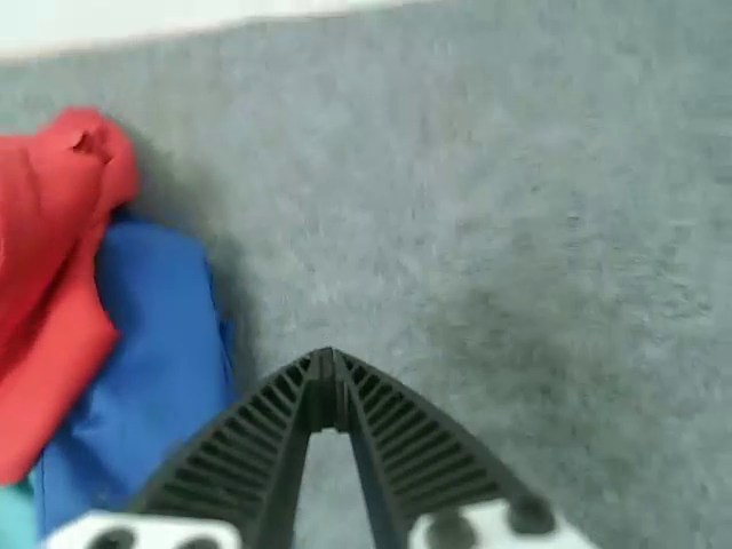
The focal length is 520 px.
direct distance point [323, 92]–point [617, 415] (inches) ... 11
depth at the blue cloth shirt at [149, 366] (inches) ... 10
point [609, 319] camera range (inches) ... 11
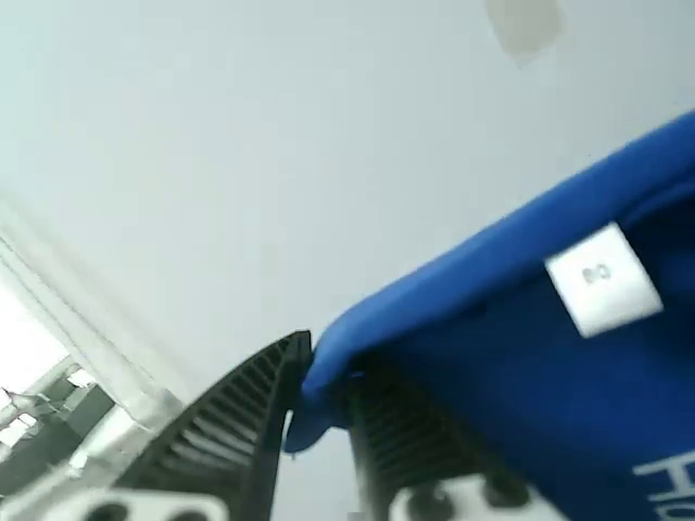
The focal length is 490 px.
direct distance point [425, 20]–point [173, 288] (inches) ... 16
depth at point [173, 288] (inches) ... 23
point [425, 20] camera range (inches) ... 18
